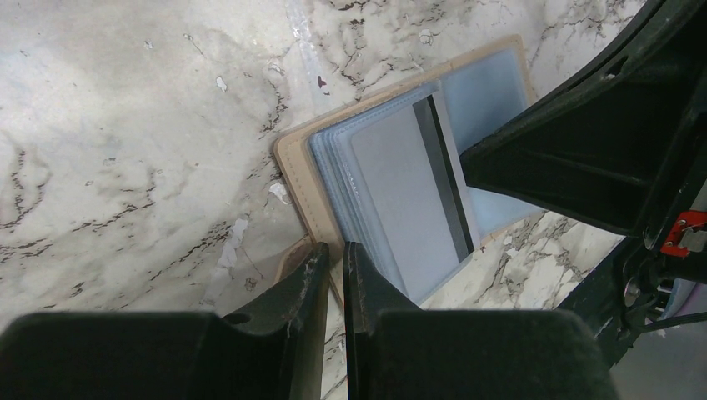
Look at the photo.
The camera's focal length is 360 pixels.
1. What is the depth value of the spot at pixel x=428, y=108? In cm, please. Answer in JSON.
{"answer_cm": 16.8}
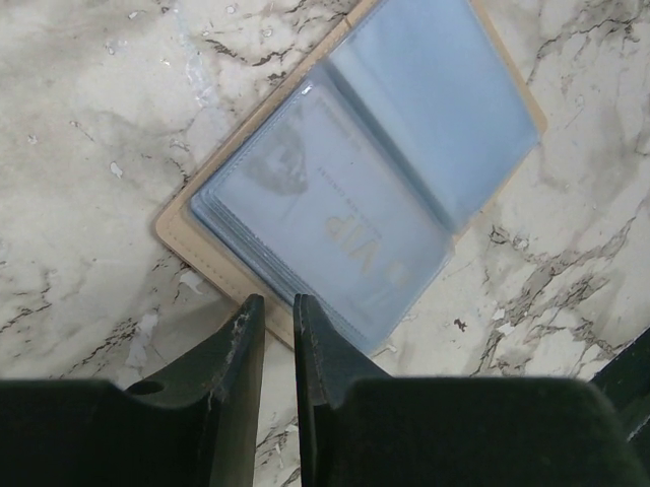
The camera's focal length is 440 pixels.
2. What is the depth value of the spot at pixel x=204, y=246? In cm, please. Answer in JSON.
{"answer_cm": 14.7}
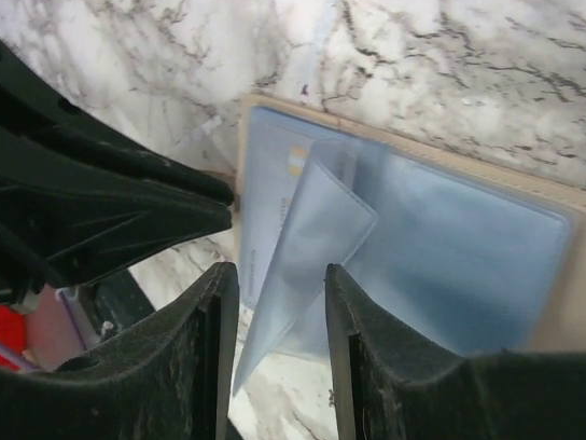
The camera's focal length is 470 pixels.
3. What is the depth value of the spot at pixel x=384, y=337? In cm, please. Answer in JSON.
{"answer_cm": 8.6}
